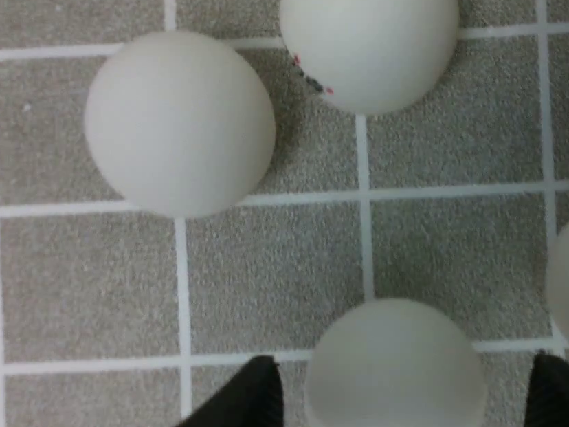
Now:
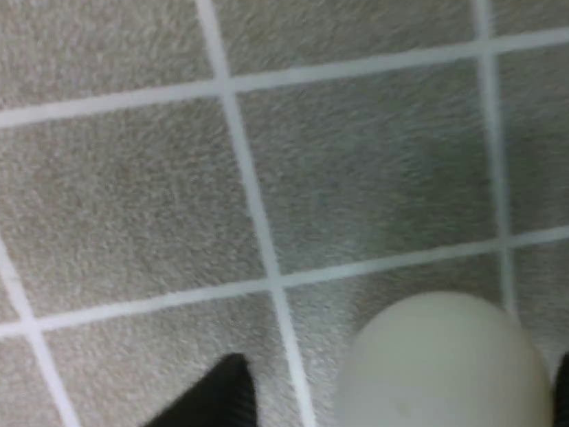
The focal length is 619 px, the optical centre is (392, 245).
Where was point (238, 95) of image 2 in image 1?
out of view
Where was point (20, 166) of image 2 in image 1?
out of view
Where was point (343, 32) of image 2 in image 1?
out of view
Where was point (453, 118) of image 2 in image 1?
out of view
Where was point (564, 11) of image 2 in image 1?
out of view
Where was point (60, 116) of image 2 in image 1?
out of view
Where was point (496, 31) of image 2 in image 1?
out of view
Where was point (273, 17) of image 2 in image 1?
out of view
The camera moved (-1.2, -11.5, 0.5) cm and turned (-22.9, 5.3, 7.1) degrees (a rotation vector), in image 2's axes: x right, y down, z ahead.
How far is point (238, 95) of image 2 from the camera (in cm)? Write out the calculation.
Same point in image 1: out of view, so can't triangulate
Depth by eye ~ 10.6 cm
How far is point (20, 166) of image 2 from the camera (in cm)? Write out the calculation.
Same point in image 1: out of view, so can't triangulate
Depth by eye ~ 10.6 cm
